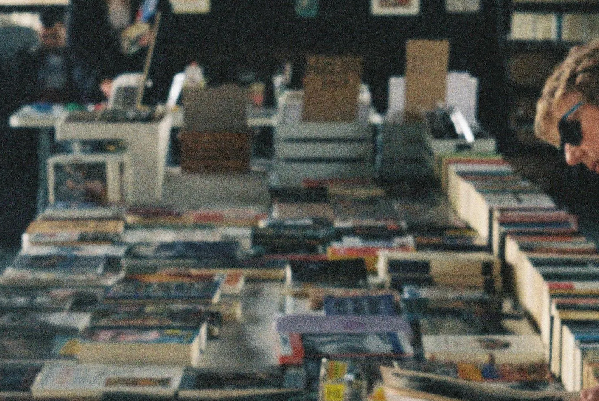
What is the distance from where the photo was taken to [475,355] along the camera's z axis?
2.87 m

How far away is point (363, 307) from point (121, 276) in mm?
704

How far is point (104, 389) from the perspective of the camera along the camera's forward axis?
8.85ft

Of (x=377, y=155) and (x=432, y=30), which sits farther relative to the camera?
(x=432, y=30)

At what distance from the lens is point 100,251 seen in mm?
3797

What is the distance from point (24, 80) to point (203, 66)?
160 cm

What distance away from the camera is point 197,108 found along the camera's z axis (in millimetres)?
4899

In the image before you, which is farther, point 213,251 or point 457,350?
point 213,251

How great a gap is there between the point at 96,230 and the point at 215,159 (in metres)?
0.95

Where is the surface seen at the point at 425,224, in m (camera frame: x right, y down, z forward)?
(0.39, 0.07, 4.06)

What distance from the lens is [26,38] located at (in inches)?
342

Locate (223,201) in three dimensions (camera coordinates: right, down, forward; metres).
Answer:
(-0.26, 0.00, 4.58)

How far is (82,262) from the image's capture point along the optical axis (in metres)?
3.67

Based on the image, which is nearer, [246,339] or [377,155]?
[246,339]

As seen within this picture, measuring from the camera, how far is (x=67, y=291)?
3422 millimetres

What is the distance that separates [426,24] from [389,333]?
15.5 feet

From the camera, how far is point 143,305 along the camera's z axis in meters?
3.21

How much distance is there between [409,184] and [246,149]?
64 cm

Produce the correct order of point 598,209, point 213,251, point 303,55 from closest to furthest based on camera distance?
point 213,251 < point 303,55 < point 598,209

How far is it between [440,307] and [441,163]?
1388 millimetres

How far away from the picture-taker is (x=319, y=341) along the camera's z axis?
2.96 meters

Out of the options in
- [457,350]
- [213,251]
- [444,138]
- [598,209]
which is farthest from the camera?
[598,209]

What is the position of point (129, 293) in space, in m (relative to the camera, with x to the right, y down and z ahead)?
(-0.43, 0.24, 3.32)
